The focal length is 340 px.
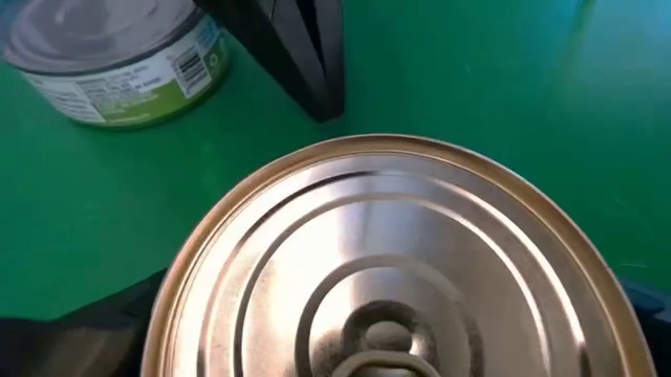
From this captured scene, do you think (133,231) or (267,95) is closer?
(133,231)

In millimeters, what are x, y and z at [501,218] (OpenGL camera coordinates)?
(35, -6, -75)

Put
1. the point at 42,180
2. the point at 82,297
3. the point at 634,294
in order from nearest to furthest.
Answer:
the point at 634,294 < the point at 82,297 < the point at 42,180

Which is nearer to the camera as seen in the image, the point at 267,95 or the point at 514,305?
the point at 514,305

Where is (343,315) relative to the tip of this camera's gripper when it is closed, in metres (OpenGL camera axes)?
(-0.010, -0.009, 0.034)

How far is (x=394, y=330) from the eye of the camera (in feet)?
0.245

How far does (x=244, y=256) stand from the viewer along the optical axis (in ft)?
0.244

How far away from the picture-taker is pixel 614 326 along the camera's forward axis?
6.3cm

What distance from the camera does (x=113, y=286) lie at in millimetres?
105

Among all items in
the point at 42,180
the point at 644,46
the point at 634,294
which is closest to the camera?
the point at 634,294

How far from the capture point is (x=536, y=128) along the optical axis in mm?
130

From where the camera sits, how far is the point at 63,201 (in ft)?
0.399

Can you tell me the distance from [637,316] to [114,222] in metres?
0.143

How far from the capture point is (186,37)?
0.414 feet

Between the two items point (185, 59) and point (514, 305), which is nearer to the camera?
point (514, 305)

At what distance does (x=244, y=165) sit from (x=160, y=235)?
3.7 centimetres

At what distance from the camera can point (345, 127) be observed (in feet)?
0.441

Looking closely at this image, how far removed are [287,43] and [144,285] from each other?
7.9cm

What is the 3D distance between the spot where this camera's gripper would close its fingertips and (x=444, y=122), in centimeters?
5.9

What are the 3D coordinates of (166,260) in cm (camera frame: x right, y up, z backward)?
(-5.6, -2.3, -10.9)

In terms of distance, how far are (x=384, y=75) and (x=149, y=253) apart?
0.113 metres

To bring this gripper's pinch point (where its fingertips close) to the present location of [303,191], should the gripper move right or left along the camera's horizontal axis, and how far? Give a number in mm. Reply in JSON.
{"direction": "left", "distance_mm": 19}

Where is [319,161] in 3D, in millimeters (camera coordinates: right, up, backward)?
(-5, 6, -78)

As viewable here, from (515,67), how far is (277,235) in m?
0.130

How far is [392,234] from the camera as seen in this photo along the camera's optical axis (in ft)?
0.255

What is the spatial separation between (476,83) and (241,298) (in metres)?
0.125

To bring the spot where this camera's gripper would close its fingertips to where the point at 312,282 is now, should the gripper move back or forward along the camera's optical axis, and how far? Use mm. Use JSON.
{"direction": "back", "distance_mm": 33}
